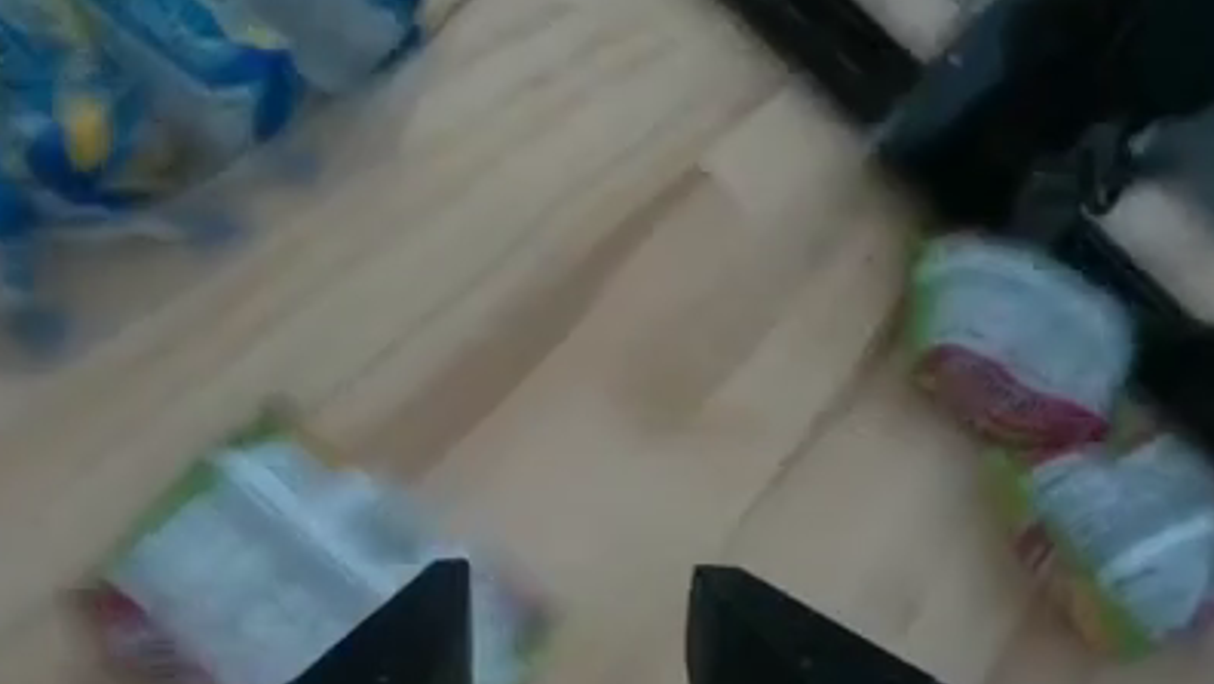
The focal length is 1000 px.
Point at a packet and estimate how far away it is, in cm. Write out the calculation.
Position in the image: (1022, 335)
Edges: (910, 294), (1116, 397)
Span in the image = sqrt((1116 - 910)^2 + (397 - 294)^2) = 230 px
Actual span: about 11.7 cm
Distance from the camera = focal length * actual span / span in the image = 1000 * 11.7 / 230 = 50.9 cm
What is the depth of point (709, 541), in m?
0.447
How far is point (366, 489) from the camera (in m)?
0.367
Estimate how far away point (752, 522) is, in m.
0.459
